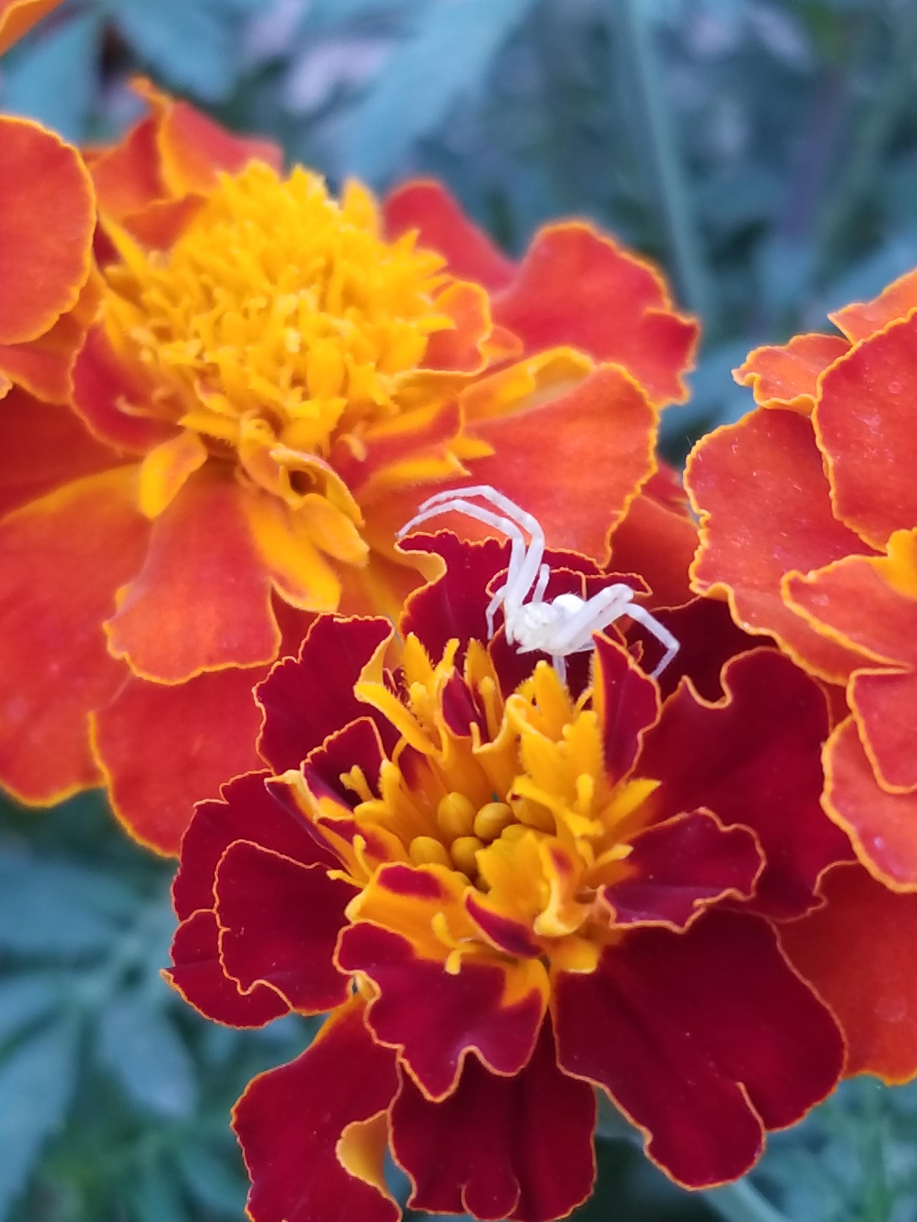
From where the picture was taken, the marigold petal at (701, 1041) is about 5.0 in away.
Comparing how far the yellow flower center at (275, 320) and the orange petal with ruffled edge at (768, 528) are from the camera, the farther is the yellow flower center.
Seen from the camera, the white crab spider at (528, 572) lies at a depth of 5.3 in.
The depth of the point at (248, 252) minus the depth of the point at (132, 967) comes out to -2.6 in.
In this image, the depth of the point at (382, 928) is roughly 5.0 in.
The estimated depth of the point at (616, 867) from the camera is 5.1 in.
